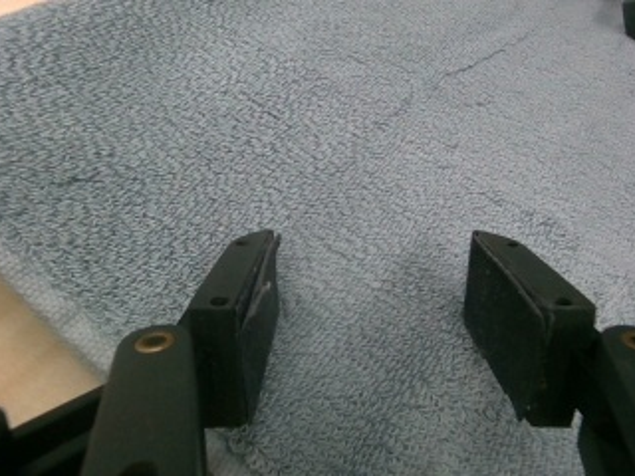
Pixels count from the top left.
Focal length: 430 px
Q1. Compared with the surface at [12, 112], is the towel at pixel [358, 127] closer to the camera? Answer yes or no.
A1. no

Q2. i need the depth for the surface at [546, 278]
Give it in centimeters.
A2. 7.6 cm

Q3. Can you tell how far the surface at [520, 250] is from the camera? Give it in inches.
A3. 3.4 in

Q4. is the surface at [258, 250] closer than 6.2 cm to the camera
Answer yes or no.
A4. no

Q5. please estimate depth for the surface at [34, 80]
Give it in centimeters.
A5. 12.6 cm

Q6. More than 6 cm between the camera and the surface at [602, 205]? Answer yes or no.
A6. yes

